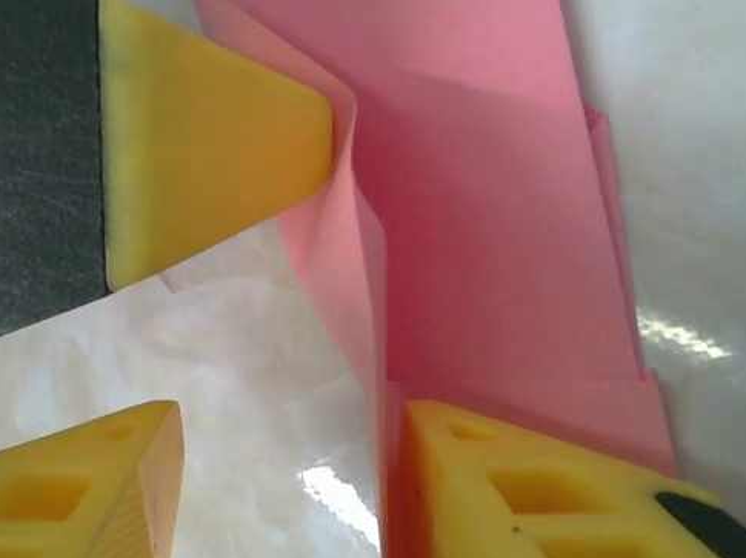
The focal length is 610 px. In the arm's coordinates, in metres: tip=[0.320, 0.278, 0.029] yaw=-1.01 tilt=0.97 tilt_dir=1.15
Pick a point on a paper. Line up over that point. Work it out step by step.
Paper: at (420, 2)
Spot straight below the gripper: (366, 423)
Error right in the image: about 0.020 m
Error up in the image: about 0.077 m
Image right, in the arm's axes = (cos(yaw), sin(yaw)) = (cos(-1.01), sin(-1.01)) = (0.532, -0.847)
Image up, in the arm's axes = (-sin(yaw), cos(yaw)) = (0.847, 0.532)
Move = error right * image right + error up * image up = 0.020 * (0.532, -0.847) + 0.077 * (0.847, 0.532) = (0.076, 0.024) m
New position = tip + move = (0.320, 0.278) + (0.076, 0.024) = (0.396, 0.302) m
Distance to move = sqrt(0.076^2 + 0.024^2) = 0.080 m
Lined up before moving (within 0.02 m)? 0.080 >= 0.02, so no
